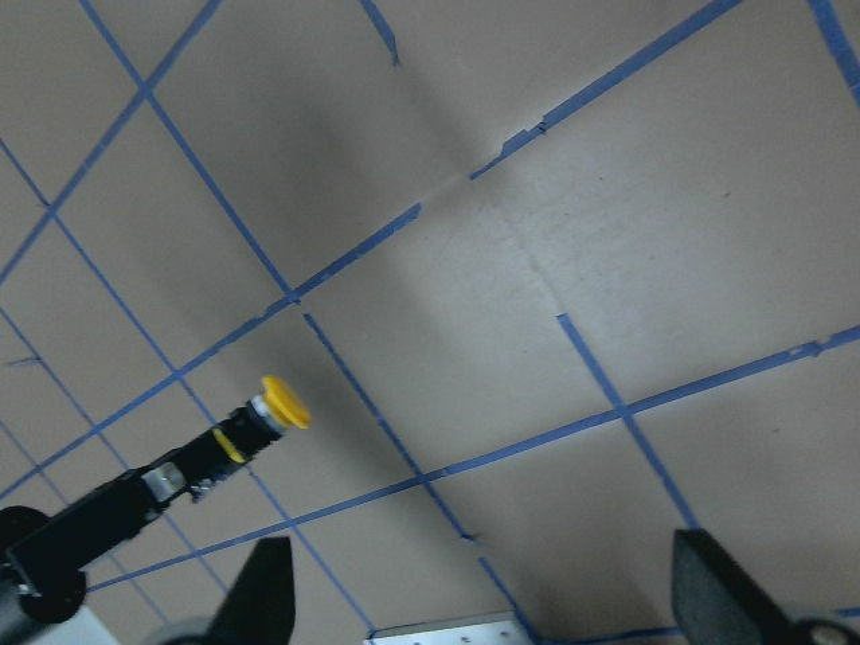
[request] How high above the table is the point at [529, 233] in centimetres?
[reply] 0.0 cm
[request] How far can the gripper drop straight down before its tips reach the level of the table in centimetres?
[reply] 35.3 cm
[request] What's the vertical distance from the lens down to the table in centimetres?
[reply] 46.0 cm
